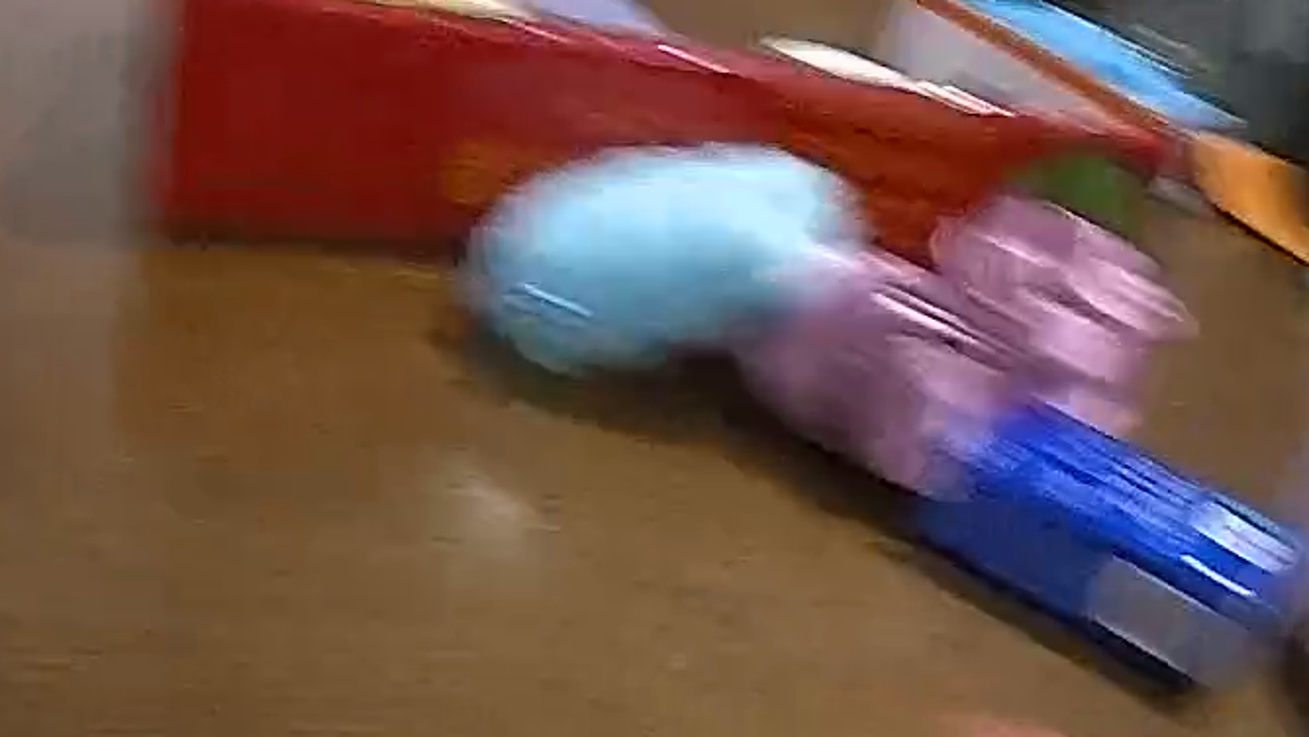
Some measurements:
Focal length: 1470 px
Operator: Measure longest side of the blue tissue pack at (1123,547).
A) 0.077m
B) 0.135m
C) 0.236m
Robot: A) 0.077m
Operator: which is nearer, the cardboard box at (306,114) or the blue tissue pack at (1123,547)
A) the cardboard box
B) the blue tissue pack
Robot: B) the blue tissue pack
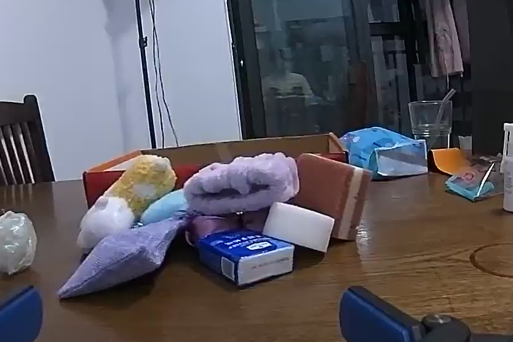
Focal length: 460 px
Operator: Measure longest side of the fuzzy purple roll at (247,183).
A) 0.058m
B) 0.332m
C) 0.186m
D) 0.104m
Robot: D) 0.104m
